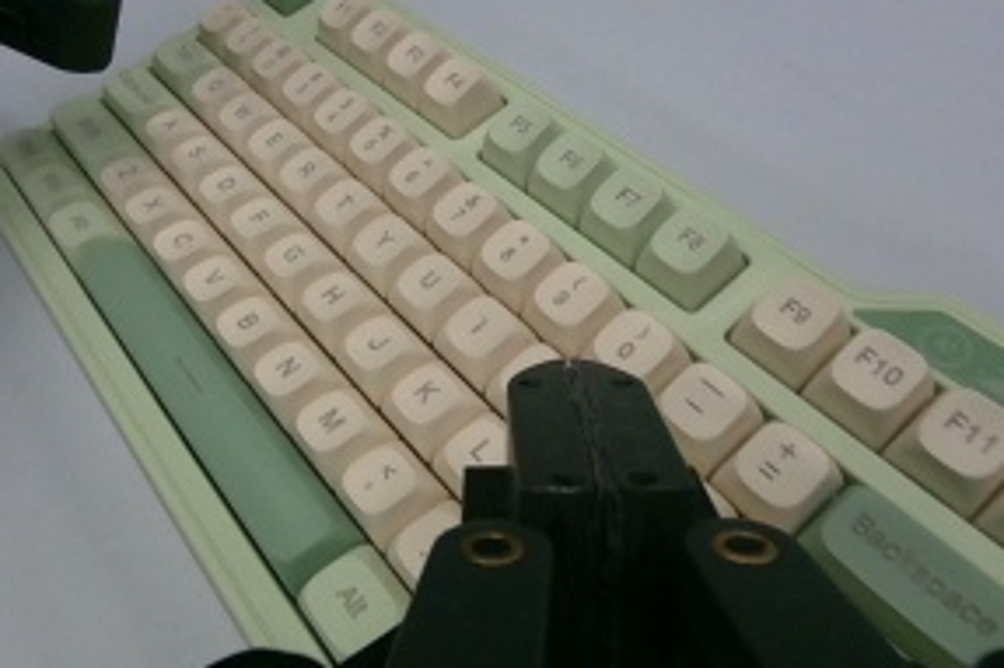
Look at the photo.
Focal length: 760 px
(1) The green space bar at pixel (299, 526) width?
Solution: 1.7 centimetres
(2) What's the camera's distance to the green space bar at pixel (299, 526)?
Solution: 15.2 centimetres
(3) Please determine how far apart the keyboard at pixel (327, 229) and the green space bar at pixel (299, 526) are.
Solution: 8.1 centimetres
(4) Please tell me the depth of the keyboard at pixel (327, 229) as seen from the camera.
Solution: 19.6 centimetres
